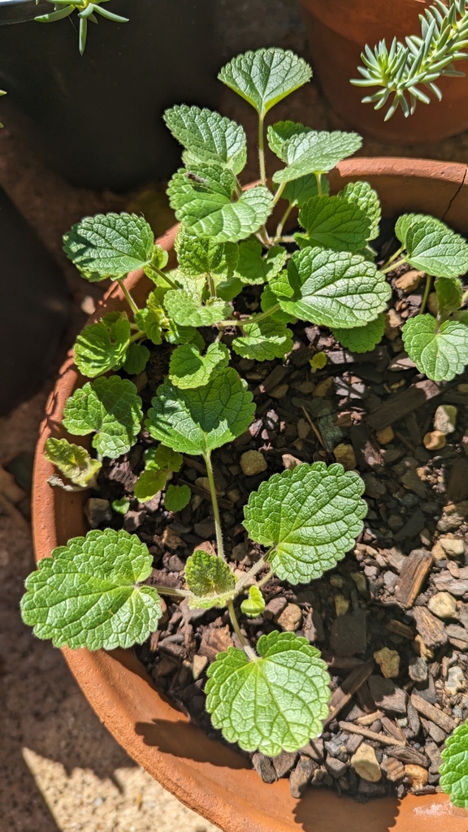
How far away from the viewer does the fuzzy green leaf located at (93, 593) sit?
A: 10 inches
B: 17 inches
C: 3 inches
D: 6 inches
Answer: A
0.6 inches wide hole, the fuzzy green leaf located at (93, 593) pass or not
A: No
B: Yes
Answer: A
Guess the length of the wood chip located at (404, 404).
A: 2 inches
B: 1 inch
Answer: B
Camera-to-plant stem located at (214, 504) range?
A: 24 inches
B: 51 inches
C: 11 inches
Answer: C
